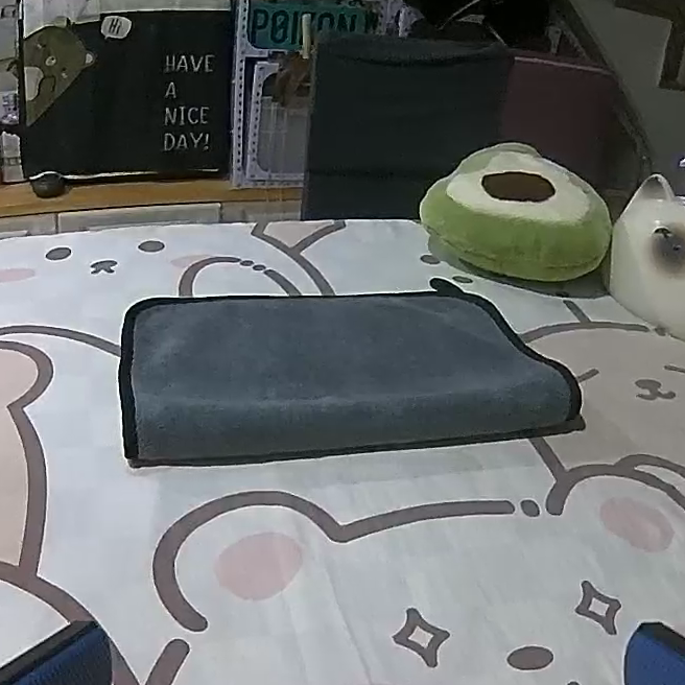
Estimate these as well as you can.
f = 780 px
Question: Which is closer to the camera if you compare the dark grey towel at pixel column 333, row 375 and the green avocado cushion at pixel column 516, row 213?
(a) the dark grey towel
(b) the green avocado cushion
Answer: a

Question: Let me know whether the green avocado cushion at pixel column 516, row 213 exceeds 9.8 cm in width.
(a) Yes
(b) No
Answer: a

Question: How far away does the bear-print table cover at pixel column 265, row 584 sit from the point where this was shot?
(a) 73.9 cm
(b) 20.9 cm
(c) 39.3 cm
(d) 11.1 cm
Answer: c

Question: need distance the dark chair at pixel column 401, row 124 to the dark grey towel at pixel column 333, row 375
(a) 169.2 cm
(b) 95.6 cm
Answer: b

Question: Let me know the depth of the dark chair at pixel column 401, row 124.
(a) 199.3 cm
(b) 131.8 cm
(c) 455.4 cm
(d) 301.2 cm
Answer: b

